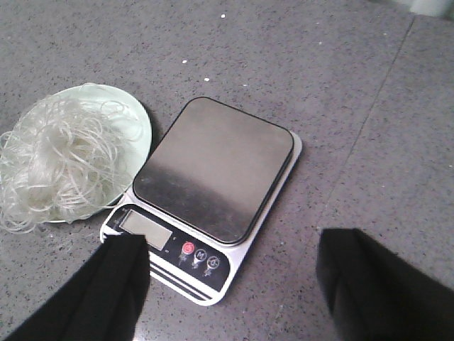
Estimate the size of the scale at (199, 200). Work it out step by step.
Actual span ≈ 19.7 cm
Opposite edges: (154, 277), (242, 111)
Apparent span = √((242 - 154)² + (277 - 111)²) = 188 px
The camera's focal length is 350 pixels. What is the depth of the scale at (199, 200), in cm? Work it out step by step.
Distance from the camera = focal length · actual span / apparent span = 350 · 19.7 / 188 = 36.7 cm
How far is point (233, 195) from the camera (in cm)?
35.1
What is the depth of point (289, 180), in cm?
39.2
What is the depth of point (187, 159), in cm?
37.5
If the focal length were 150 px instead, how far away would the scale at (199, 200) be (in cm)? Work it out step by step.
Distance from the camera = focal length · actual span / apparent span = 150 · 19.7 / 188 = 15.7 cm
